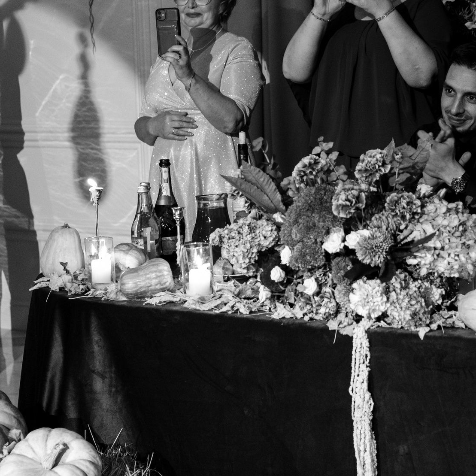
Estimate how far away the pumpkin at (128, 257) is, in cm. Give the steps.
Edges: (115, 274), (147, 256)
True size: about 9.5 cm
Size in the image = sqrt((147 - 115)^2 + (274 - 256)^2) = 37 px
Focal length: about 1620 px
Depth = focal length * true size / size in the image = 1620 * 9.5 / 37 = 415.9 cm
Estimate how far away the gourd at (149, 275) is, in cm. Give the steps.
Edges: (119, 287), (171, 271)
True size: about 13.4 cm
Size in the image = sqrt((171 - 119)^2 + (287 - 271)^2) = 54 px
Depth = focal length * true size / size in the image = 1620 * 13.4 / 54 = 402.0 cm
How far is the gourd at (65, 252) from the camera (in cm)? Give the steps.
Edges: (59, 226), (59, 272)
True size: about 12.2 cm
Size in the image = 272 - 226 = 46 px
Depth = focal length * true size / size in the image = 1620 * 12.2 / 46 = 429.7 cm
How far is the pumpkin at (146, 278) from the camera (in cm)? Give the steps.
Edges: (119, 286), (171, 271)
True size: about 13.4 cm
Size in the image = sqrt((171 - 119)^2 + (286 - 271)^2) = 54 px
Depth = focal length * true size / size in the image = 1620 * 13.4 / 54 = 402.0 cm
